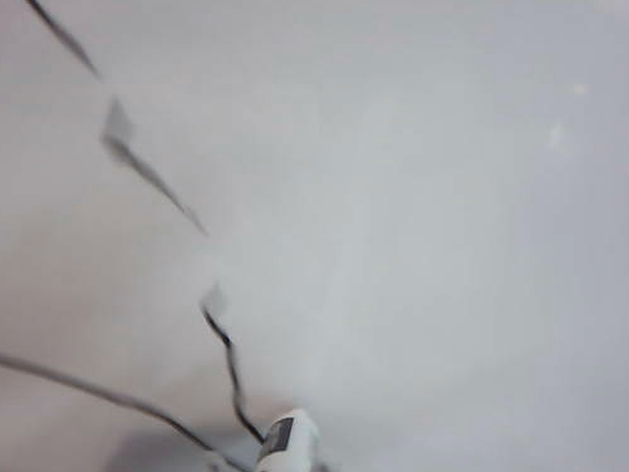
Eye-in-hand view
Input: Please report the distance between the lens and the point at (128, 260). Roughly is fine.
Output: roughly 19 cm
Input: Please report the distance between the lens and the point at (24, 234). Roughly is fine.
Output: roughly 19 cm
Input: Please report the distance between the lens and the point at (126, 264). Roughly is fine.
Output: roughly 19 cm
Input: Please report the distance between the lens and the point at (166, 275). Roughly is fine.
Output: roughly 19 cm
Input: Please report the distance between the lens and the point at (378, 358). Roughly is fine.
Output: roughly 19 cm
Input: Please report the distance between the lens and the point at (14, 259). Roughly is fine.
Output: roughly 19 cm
